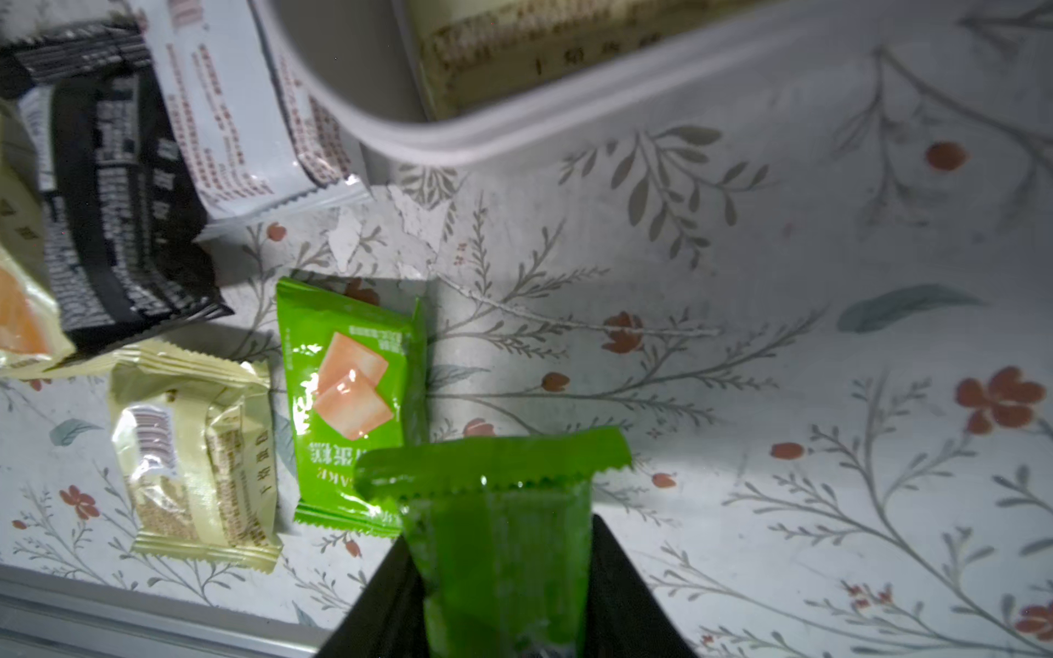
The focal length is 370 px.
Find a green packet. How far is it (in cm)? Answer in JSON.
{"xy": [352, 346], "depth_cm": 10.6}
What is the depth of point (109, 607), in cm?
19.3
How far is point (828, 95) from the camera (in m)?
0.085
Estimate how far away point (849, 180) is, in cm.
8.9
